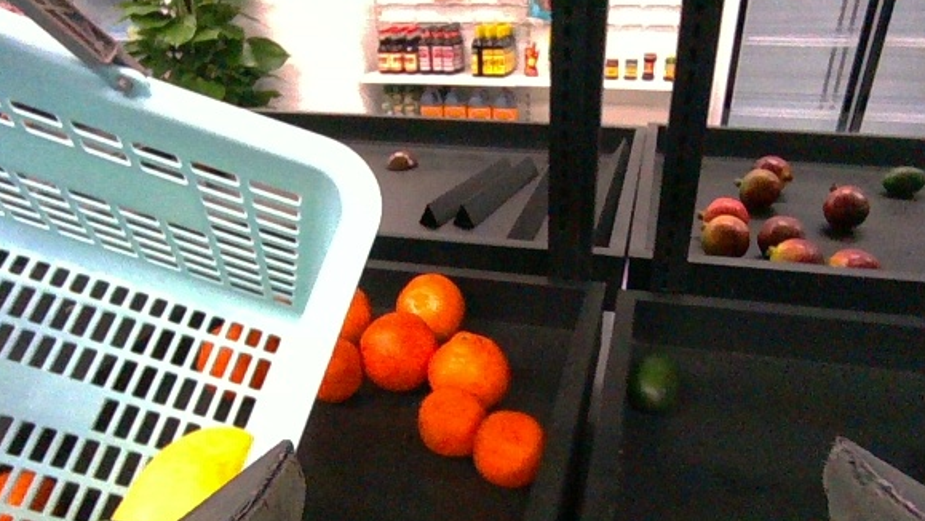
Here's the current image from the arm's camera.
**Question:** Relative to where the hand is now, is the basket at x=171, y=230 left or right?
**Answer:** Left.

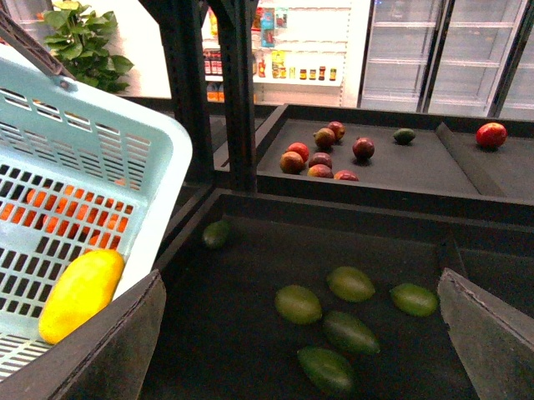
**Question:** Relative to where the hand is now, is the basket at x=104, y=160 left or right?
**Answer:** Left.

